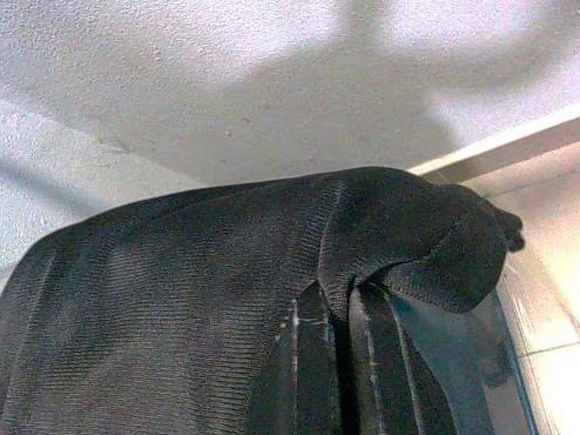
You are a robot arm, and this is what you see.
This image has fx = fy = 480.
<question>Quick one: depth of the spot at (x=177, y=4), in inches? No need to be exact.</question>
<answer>about 18 inches</answer>
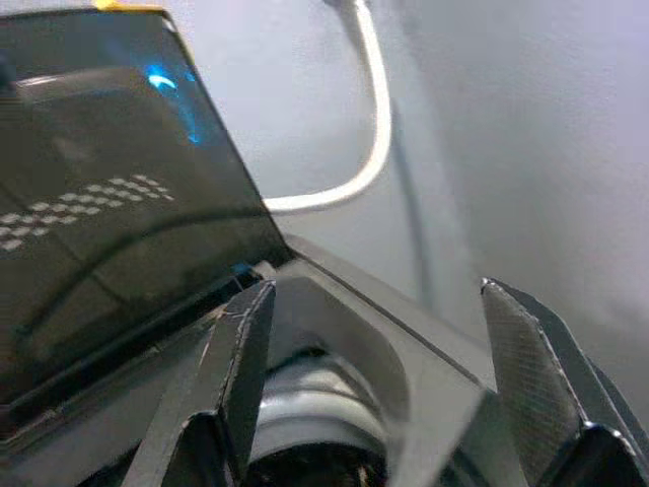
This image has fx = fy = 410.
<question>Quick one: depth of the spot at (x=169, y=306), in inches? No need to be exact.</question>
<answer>about 16 inches</answer>
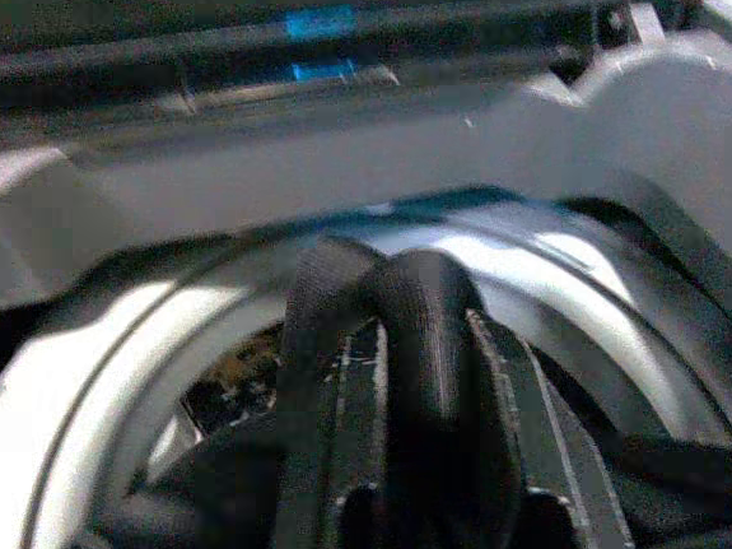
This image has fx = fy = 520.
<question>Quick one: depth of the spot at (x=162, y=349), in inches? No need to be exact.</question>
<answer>about 12 inches</answer>
